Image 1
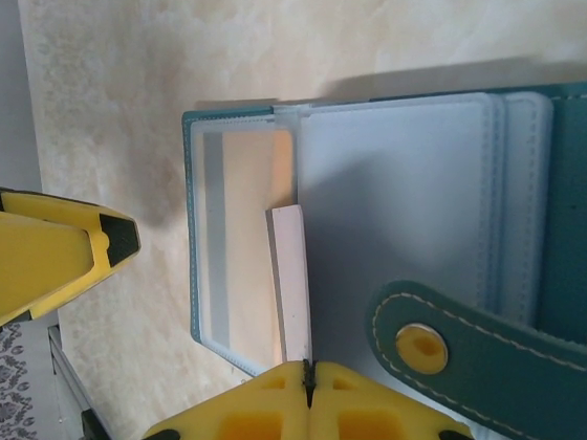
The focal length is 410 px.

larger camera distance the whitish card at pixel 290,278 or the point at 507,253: whitish card at pixel 290,278
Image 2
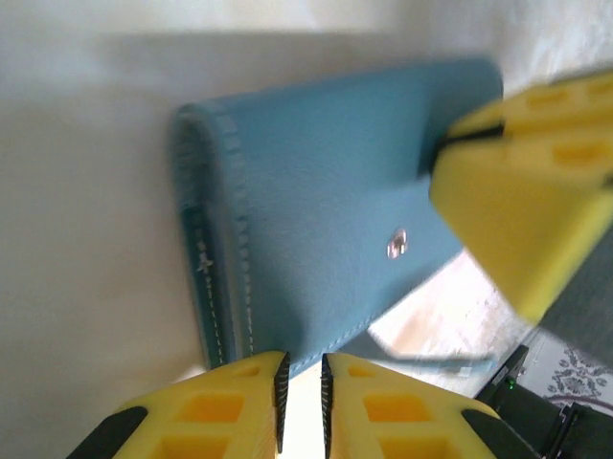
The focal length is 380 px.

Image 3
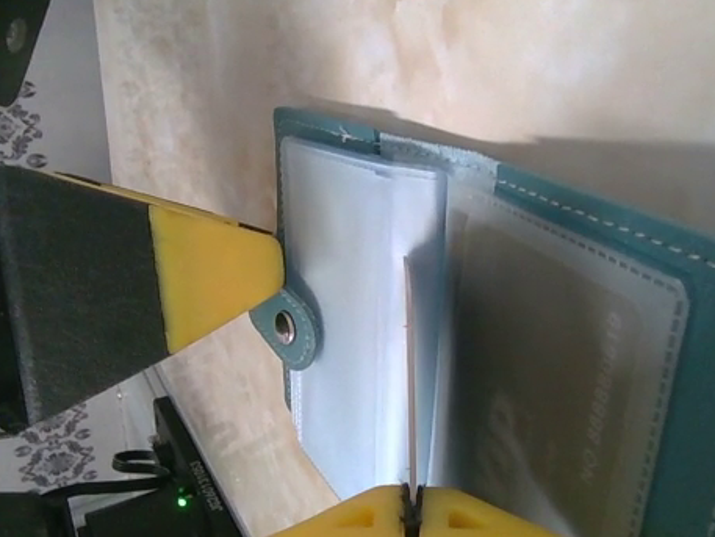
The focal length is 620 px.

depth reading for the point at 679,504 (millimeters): 73
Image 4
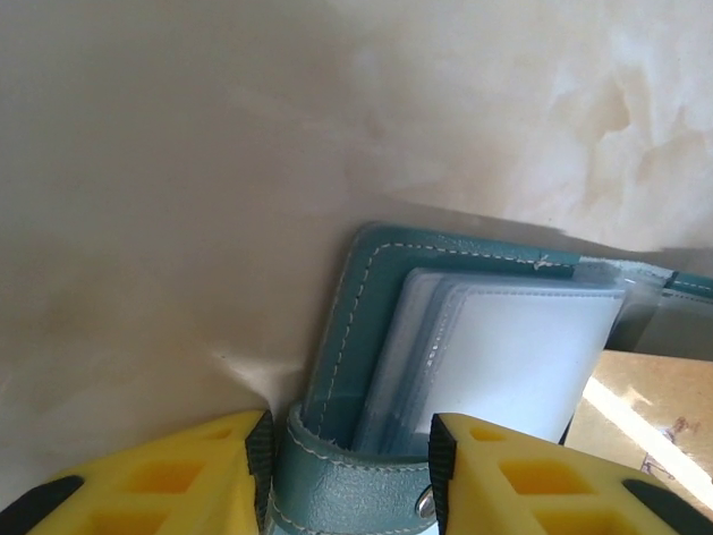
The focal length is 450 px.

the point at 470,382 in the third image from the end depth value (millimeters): 354
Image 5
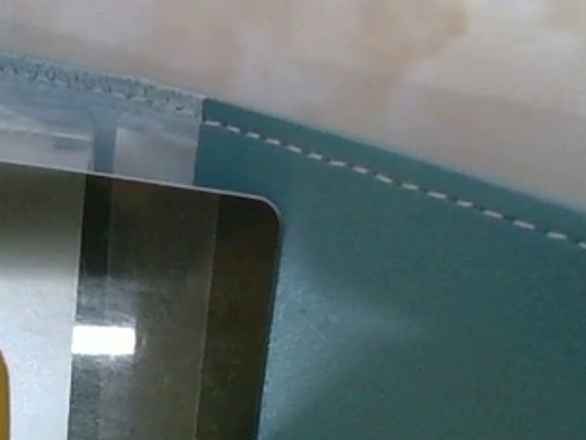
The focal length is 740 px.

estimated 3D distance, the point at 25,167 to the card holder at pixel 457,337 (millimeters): 53
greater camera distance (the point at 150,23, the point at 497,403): point at 150,23
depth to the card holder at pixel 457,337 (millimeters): 74
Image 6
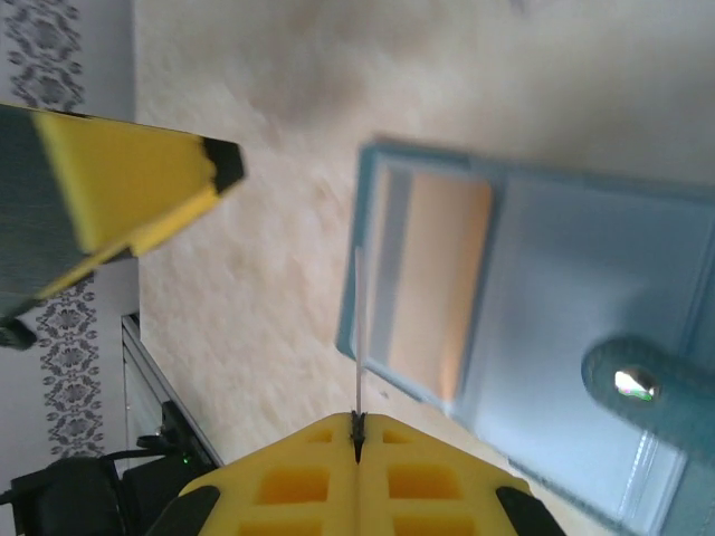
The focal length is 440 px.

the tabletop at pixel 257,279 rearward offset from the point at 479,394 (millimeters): 134
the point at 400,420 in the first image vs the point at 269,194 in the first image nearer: point at 400,420 in the first image
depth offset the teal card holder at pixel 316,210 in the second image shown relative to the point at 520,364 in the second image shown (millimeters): -412
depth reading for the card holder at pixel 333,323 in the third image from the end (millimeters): 83
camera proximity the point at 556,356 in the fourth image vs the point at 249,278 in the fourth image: point at 249,278 in the fourth image
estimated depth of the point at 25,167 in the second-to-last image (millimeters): 86
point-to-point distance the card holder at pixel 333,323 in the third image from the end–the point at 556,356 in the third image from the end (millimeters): 59
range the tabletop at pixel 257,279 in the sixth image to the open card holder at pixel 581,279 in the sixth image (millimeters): 220
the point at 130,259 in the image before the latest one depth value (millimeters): 88
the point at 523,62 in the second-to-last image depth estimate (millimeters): 75
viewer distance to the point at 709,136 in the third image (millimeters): 79
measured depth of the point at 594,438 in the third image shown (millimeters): 87
